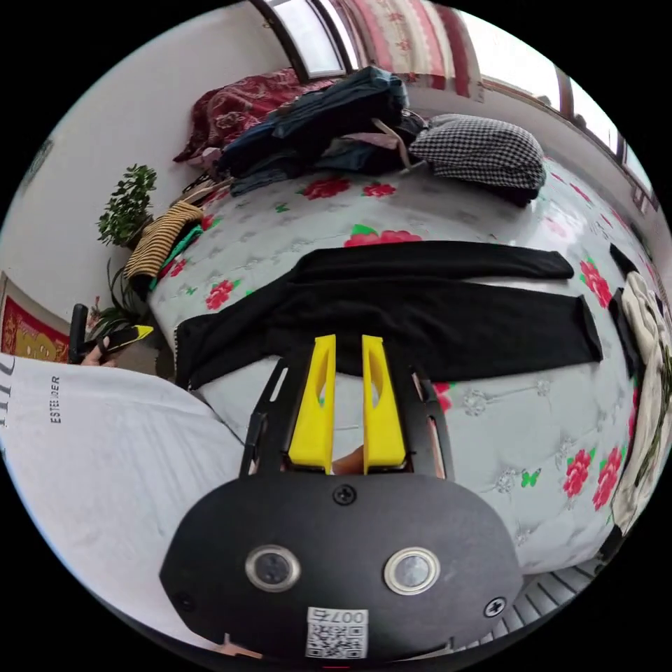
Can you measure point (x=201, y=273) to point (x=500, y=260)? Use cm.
around 64.9 cm
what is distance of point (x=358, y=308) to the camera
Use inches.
around 10.3 in
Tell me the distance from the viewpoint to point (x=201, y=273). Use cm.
around 42.6 cm
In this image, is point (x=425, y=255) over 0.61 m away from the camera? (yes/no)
no
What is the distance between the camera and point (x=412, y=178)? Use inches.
around 14.8 in
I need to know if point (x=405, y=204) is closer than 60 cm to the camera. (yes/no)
yes
